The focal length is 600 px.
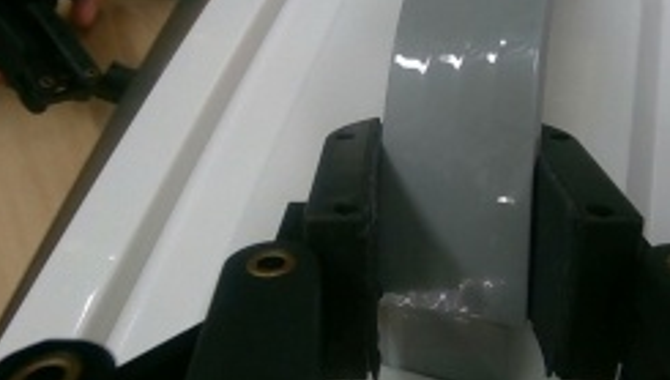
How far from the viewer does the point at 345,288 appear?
7.6 centimetres

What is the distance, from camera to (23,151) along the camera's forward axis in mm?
339

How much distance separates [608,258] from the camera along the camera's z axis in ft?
0.231

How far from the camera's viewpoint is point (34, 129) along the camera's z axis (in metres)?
0.345

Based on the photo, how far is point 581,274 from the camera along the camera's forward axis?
72mm

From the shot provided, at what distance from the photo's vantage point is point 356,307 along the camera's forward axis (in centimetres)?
7.7

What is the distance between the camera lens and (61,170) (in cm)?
32.7

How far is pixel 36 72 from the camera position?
0.279m

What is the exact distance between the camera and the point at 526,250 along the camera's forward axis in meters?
0.087
